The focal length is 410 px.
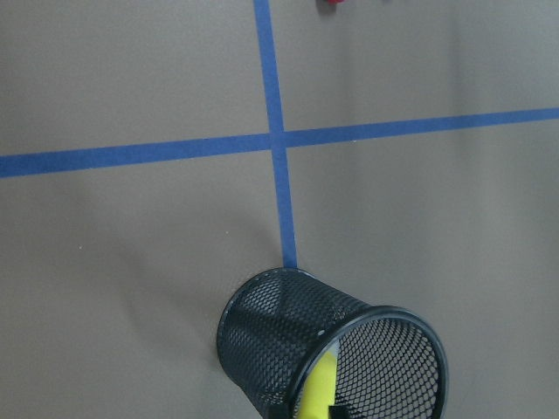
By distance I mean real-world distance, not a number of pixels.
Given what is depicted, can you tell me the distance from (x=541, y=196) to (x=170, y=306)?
0.343 meters

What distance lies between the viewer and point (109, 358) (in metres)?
0.219

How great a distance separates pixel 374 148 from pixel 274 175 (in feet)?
0.259

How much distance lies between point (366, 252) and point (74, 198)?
189 millimetres

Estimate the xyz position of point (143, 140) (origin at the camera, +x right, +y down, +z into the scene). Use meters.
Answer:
(-0.072, -0.038, 0.216)

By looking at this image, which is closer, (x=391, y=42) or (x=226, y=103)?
(x=226, y=103)

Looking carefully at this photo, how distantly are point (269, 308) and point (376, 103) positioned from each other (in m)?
0.159

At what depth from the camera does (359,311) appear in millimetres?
190

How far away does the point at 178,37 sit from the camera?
0.718 feet

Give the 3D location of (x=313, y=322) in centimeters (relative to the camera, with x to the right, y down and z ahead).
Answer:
(1.6, 5.3, 19.3)

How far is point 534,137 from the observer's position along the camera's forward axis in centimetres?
36.0

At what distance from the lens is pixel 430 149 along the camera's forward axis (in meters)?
0.307

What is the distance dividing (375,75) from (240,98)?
101 millimetres

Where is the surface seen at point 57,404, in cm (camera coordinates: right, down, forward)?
(-11.5, 10.1, 20.9)

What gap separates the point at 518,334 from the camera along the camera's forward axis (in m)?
0.378

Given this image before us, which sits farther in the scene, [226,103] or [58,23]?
[226,103]

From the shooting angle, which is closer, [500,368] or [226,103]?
[226,103]

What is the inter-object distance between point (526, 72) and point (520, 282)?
18.7cm

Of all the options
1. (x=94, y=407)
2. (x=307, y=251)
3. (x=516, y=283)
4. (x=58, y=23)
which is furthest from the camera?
(x=516, y=283)

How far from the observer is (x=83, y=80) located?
20.1 centimetres

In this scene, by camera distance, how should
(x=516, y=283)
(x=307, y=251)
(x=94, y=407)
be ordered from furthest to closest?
(x=516, y=283) > (x=307, y=251) > (x=94, y=407)

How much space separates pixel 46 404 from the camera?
20.7 centimetres

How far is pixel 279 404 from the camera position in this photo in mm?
171
